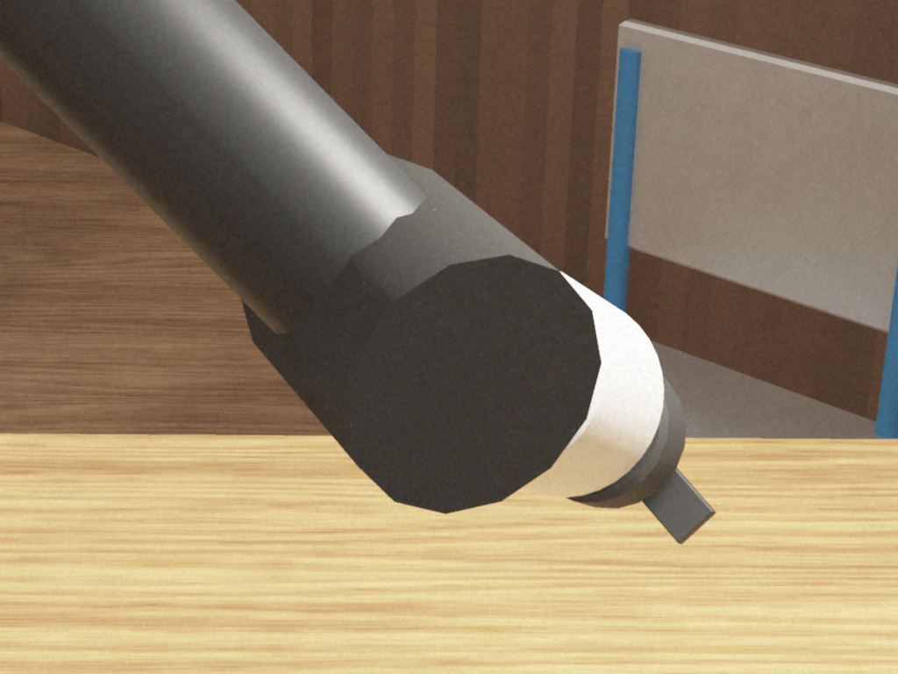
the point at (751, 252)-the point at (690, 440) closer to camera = The point at (690, 440)
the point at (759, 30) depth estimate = 9.9 feet
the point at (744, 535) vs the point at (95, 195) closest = The point at (744, 535)
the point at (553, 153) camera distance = 11.1 feet
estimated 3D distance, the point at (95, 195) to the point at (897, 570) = 10.3 feet
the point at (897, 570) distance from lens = 3.5 feet
